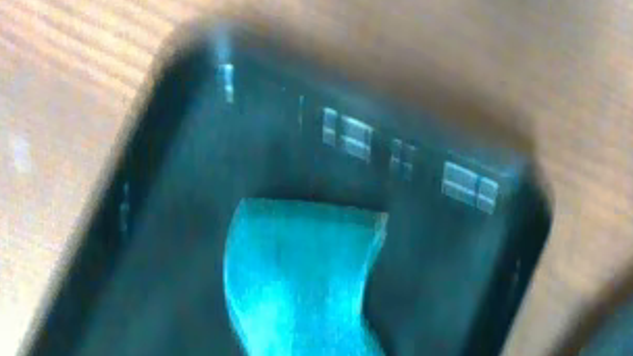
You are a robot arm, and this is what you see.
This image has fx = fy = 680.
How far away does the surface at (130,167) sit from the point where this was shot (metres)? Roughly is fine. roughly 0.32 m
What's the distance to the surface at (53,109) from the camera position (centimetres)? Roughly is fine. roughly 34 cm
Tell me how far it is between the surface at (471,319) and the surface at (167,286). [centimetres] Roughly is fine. roughly 15 cm
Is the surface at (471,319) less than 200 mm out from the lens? no
